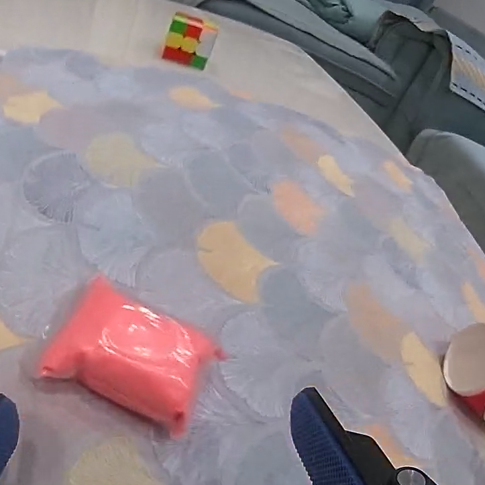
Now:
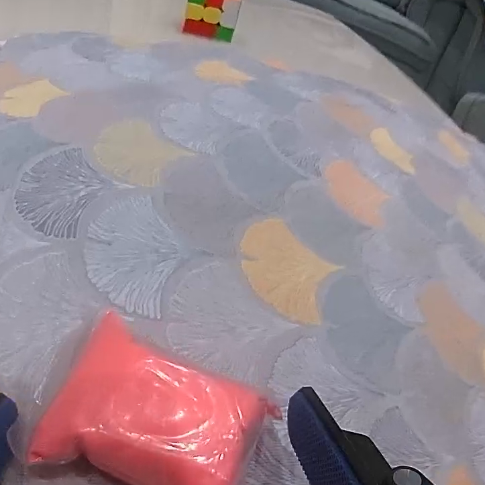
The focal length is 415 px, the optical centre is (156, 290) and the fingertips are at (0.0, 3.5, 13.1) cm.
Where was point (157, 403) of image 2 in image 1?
[138, 338]
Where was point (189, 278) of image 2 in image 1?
[157, 260]
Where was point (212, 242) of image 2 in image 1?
[176, 235]
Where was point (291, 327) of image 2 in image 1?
[235, 302]
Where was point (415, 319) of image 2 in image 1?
[340, 308]
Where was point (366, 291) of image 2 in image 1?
[298, 283]
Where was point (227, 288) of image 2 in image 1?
[187, 270]
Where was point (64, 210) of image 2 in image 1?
[62, 201]
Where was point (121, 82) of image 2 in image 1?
[107, 100]
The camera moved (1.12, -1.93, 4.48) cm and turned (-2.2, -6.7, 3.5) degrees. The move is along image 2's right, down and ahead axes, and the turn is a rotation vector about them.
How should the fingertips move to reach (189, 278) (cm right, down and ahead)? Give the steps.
In image 1: (157, 260)
Lens distortion: small
With the camera's turn undone = (157, 260) rotated by (2.2, 6.7, -3.5) degrees = (203, 242)
Shift in y = 242 - 278 = -36 px
Pixels from centre = 242 - 290 = -48 px
Depth = (focal length × move down - pixels from centre × move ahead) / shift = (415 × (-1.93) - (-48) × 4.48) / (-36) = (-800.95 - (-215.04)) / (-36) = -585.91 / (-36) = 16.3 cm
Right of the camera = (x - centre x) × depth / focal length = (189 - 156) × 16.3 / 415 = 1.3 cm
Down from the camera = (y - centre y) × depth / focal length = (278 - 290) × 16.3 / 415 = -0.5 cm
Offset = (right, down, depth) - fingertips = (1.3, -0.5, 16.3) - (0.0, 3.5, 13.1) = (1.3, -4.0, 3.2) cm
Between the fingers? no
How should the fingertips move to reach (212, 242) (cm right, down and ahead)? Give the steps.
In image 1: (176, 235)
Lens distortion: small
With the camera's turn undone = (176, 235) rotated by (2.2, 6.7, -3.5) degrees = (221, 215)
Shift in y = 215 - 242 = -27 px
Pixels from centre = 215 - 290 = -75 px
Depth = (focal length × move down - pixels from centre × move ahead) / shift = (415 × (-1.93) - (-75) × 4.48) / (-27) = (-800.95 - (-336)) / (-27) = -464.95 / (-27) = 17.2 cm
Right of the camera = (x - centre x) × depth / focal length = (212 - 156) × 17.2 / 415 = 2.3 cm
Down from the camera = (y - centre y) × depth / focal length = (242 - 290) × 17.2 / 415 = -2.0 cm
Offset = (right, down, depth) - fingertips = (2.3, -2.0, 17.2) - (0.0, 3.5, 13.1) = (2.3, -5.5, 4.1) cm
Between the fingers? no
